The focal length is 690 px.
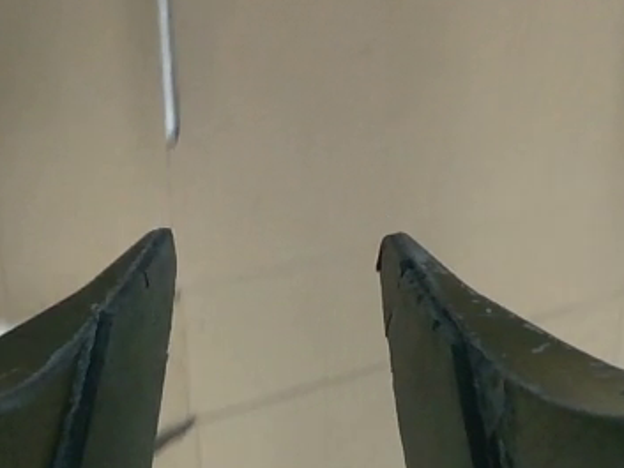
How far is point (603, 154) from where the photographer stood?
352mm

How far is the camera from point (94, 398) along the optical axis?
0.088m

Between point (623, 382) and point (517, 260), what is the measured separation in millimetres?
281

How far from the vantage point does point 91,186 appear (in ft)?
0.777

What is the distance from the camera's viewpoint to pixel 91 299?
105mm

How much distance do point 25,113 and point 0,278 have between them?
0.190 ft

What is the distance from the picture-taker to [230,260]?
0.273 meters

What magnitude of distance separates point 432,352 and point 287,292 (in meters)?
0.188

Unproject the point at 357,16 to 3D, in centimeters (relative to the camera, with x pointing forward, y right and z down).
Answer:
(26.0, 1.8, -8.4)

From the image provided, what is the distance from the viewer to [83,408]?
0.084 meters

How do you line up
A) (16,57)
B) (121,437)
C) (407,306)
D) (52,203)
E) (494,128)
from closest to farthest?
(121,437), (407,306), (16,57), (52,203), (494,128)

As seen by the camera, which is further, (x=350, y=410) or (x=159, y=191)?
(x=350, y=410)

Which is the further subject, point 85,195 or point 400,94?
point 400,94

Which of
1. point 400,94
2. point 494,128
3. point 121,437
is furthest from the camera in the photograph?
point 494,128

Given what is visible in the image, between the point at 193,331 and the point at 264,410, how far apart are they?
0.056m

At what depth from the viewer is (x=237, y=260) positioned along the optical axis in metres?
0.275

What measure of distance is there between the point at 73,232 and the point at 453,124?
0.164m

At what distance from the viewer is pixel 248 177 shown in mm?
264

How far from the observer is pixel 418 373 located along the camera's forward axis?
0.377 ft

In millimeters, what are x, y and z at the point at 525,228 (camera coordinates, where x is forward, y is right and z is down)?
(344, 104, -3)

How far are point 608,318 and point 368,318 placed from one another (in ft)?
0.544

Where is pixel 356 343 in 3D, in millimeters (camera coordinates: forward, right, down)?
(319, 19, 49)

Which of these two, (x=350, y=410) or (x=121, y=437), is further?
(x=350, y=410)
